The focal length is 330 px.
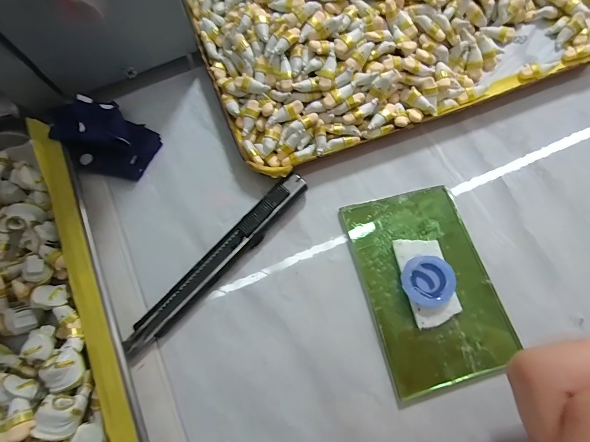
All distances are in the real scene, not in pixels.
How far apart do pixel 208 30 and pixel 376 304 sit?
0.648 feet

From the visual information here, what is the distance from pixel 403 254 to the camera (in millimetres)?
185

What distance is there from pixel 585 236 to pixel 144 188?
263 millimetres

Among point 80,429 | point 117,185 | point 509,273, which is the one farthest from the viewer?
point 117,185

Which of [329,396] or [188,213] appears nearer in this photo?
[329,396]

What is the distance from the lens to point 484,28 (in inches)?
8.67

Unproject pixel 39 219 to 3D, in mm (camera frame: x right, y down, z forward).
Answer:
(-146, -1, 188)

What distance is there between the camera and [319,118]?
0.196 meters

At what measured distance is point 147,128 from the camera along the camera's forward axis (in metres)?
0.213

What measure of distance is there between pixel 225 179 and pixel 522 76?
199 millimetres

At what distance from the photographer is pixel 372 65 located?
0.642 feet

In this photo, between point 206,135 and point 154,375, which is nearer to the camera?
point 154,375

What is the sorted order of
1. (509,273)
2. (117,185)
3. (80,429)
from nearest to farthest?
(80,429), (509,273), (117,185)

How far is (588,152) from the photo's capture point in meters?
0.204

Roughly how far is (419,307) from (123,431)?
15.7cm

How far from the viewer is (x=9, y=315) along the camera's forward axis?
0.563ft

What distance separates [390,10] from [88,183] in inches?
8.38

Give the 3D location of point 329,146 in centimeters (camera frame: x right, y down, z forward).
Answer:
(2.0, -4.4, 19.6)

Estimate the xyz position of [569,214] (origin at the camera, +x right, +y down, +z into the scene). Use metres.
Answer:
(0.160, -0.004, 0.196)

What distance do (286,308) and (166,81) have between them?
0.168 metres

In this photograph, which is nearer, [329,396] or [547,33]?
[329,396]

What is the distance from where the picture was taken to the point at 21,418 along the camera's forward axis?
0.477 ft

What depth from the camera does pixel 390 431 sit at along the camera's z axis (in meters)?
0.168
